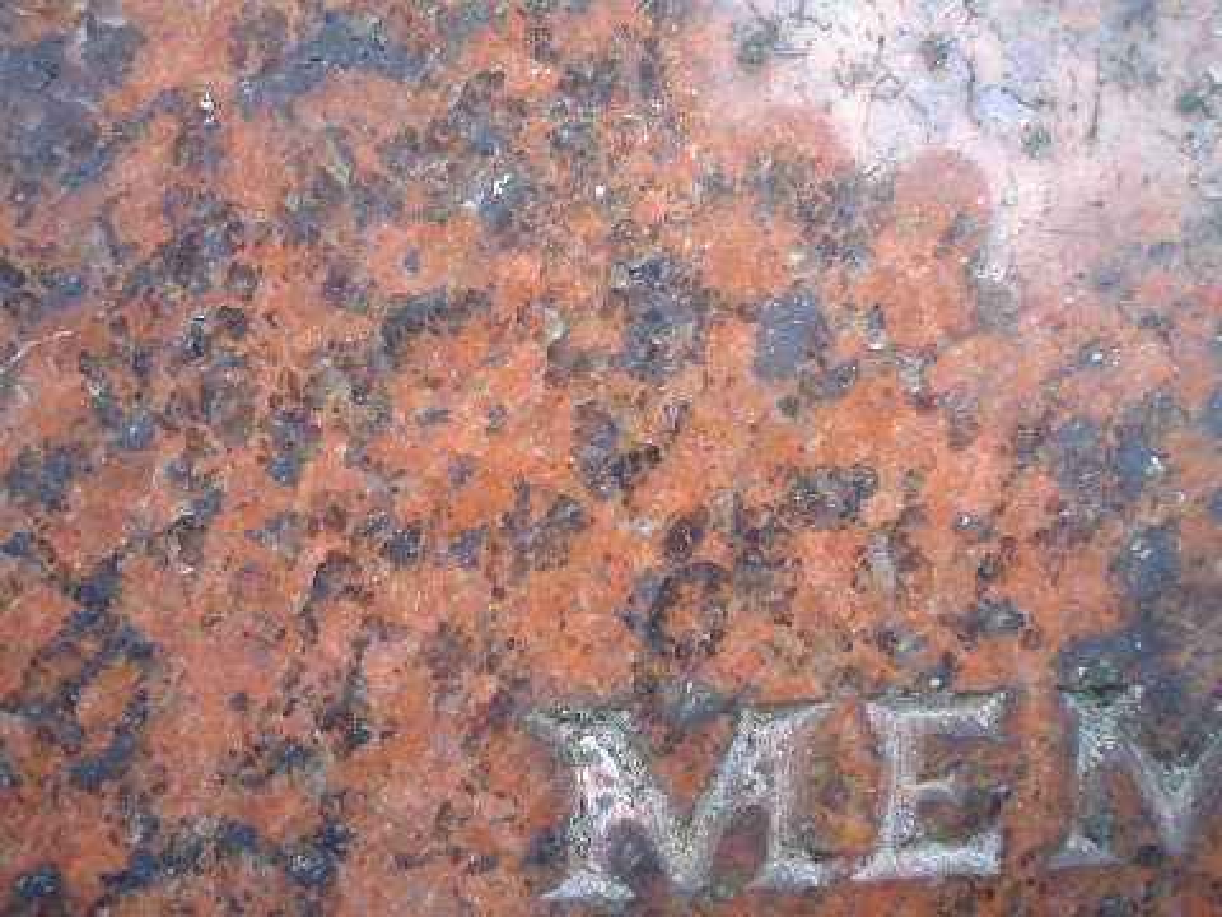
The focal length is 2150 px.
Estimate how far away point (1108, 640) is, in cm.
24.3
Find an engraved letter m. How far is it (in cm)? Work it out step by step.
Location: (653, 813)
Edges: (574, 803), (798, 798)
Span in the image = √((798 - 574)² + (803 - 798)²) = 224 px
Actual span ≈ 2.5 cm
Distance = focal length × actual span / span in the image = 2150 × 2.5 / 224 = 24.0 cm
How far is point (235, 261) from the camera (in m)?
0.236
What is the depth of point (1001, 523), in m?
0.242
